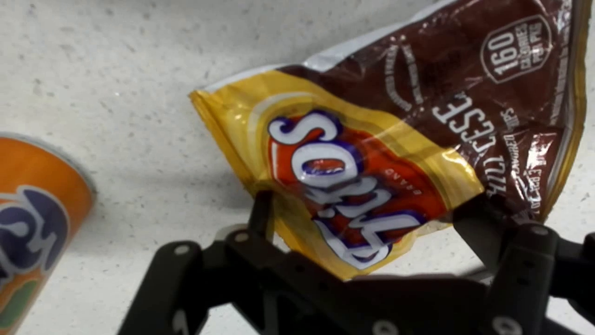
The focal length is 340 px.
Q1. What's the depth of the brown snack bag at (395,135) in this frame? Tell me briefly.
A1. 12.0 centimeters.

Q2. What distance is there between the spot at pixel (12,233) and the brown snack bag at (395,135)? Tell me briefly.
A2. Roughly 14.0 centimeters.

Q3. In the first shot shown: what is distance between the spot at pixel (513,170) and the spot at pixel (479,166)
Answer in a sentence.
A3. That's roughly 1.3 centimeters.

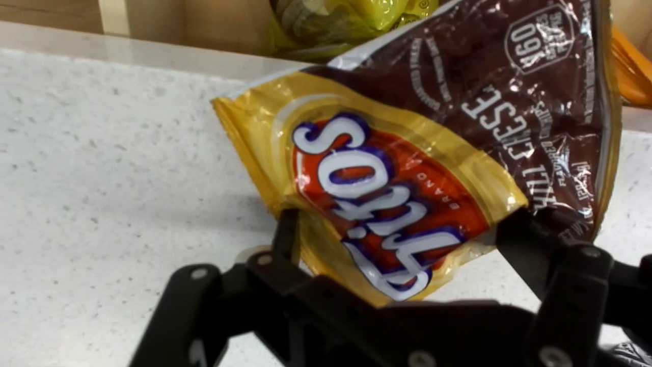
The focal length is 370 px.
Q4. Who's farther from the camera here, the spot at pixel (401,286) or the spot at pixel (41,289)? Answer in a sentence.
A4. The spot at pixel (41,289) is the more distant one.

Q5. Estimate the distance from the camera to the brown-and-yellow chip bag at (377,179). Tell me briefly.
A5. Close to 12.5 centimeters.

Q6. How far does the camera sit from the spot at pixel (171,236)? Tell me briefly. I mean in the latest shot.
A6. Maybe 17.7 centimeters.

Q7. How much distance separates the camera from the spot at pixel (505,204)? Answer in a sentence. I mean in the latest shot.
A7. It's roughly 12.6 centimeters from the lens.

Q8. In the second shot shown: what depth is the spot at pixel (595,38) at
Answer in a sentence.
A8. It's 11.2 centimeters away.

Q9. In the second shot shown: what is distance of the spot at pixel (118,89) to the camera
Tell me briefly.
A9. Around 13.9 centimeters.

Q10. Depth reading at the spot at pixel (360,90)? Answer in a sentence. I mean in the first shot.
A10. I'd say 11.7 centimeters.

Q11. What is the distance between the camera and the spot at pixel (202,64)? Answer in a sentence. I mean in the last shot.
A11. The depth is 14.6 centimeters.

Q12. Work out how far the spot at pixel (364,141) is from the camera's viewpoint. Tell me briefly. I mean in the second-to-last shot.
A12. Looks like 12.1 centimeters.

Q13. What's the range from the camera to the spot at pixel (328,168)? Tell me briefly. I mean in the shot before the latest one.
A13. About 12.6 centimeters from the camera.

